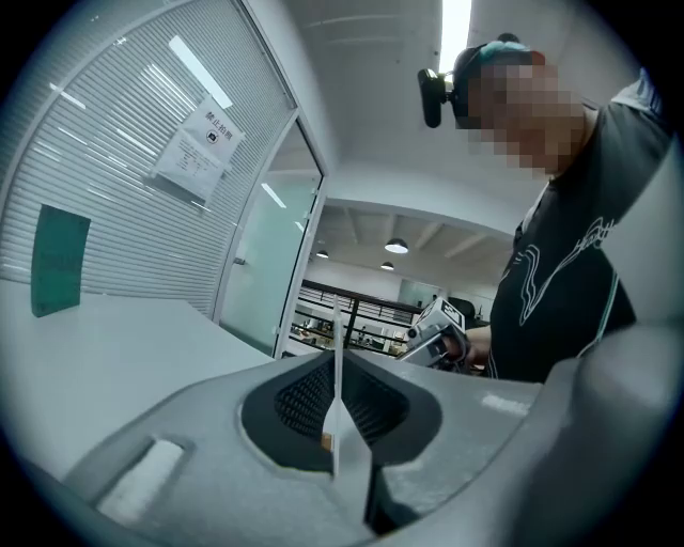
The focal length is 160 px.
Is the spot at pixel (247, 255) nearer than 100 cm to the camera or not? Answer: nope
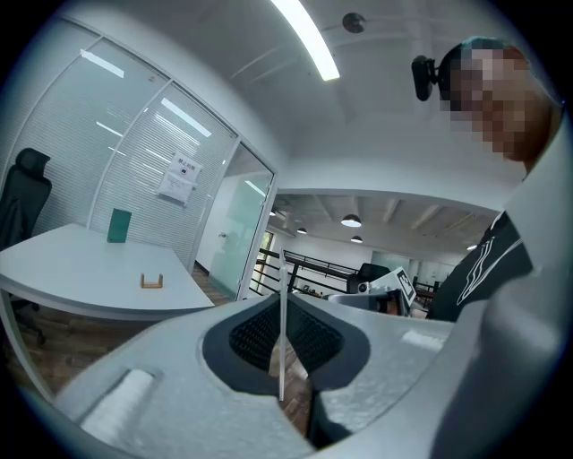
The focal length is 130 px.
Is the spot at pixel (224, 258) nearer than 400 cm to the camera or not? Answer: yep
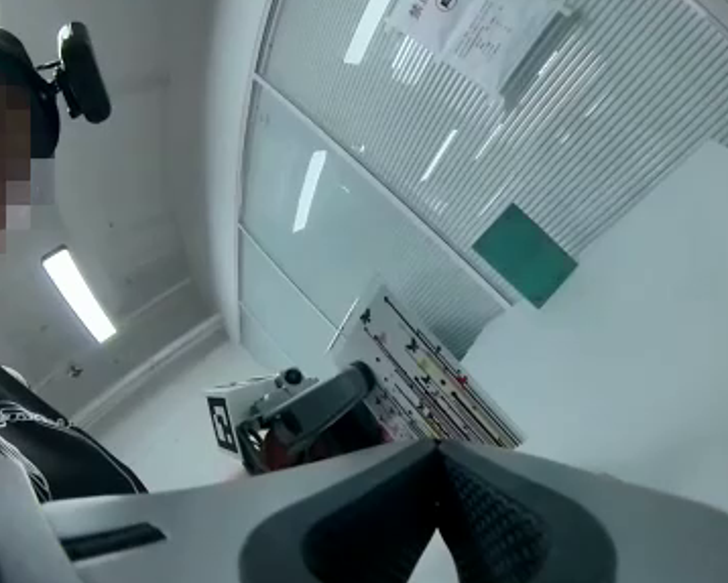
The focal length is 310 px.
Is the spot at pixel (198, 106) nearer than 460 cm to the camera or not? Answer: yep
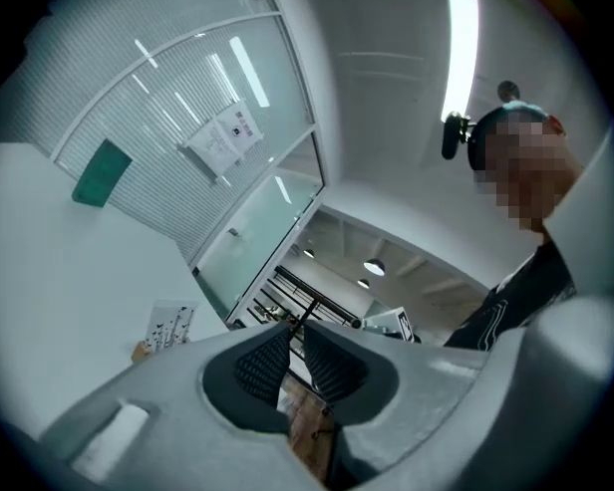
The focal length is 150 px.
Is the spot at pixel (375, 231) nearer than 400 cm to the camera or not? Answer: yep
